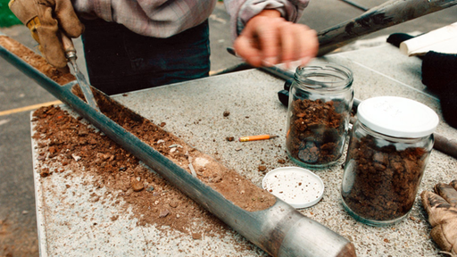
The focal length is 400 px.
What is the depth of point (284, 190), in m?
0.502
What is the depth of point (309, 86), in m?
0.500
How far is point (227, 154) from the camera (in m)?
0.572
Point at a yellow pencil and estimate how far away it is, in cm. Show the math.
Location: (256, 137)
Endpoints: (239, 139), (277, 136)
Span in pixels = √((277 − 239)² + (139 − 136)²) = 38 px
Actual span ≈ 5.6 cm
Distance from the camera = focal length × actual span / span in pixels = 400 × 5.6 / 38 = 58.9 cm
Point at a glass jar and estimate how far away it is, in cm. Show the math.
Location: (386, 159)
Endpoints: (368, 224), (404, 98)
Span in pixels = √((404 − 368)² + (224 − 98)²) = 131 px
Actual span ≈ 13.5 cm
Distance from the camera = focal length × actual span / span in pixels = 400 × 13.5 / 131 = 41.2 cm
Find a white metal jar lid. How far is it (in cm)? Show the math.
Location: (397, 117)
Endpoints: (357, 110), (437, 123)
Span in pixels = √((437 − 357)² + (123 − 110)²) = 81 px
Actual span ≈ 8.0 cm
Distance from the camera = focal length × actual span / span in pixels = 400 × 8.0 / 81 = 39.5 cm
